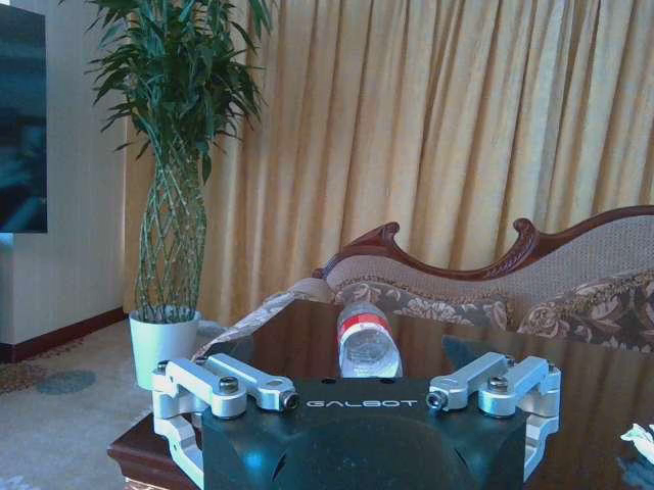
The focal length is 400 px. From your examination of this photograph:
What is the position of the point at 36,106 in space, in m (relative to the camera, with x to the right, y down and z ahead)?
(-1.275, -0.627, 1.738)

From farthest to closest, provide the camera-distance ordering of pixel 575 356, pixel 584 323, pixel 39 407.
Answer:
pixel 39 407 > pixel 584 323 > pixel 575 356

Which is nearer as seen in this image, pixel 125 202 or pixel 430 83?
pixel 430 83

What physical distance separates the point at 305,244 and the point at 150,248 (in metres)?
0.908

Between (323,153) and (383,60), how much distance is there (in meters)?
0.616

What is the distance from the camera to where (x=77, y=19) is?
84.43 inches

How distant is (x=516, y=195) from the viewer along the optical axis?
2.173 meters

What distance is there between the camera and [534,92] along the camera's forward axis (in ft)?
6.902

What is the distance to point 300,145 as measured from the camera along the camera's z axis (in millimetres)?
2396

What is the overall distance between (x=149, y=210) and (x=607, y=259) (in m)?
1.951

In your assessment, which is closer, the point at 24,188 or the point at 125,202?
the point at 24,188

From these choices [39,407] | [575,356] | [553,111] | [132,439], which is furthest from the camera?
[553,111]

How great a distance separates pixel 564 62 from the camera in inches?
81.65

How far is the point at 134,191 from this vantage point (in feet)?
8.559

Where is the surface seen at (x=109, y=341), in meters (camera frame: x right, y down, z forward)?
(-1.299, 0.541, 2.373)

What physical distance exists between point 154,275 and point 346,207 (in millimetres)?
1120

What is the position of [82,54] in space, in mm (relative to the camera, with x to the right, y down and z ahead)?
(-1360, -1081, 2200)

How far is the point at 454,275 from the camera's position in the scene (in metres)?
1.765

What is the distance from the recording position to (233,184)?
2480 millimetres

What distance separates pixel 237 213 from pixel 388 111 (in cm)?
108.8

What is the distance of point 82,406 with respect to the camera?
171.7 cm

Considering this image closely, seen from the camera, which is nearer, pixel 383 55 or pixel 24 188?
pixel 24 188

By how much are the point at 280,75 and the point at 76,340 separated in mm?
1975
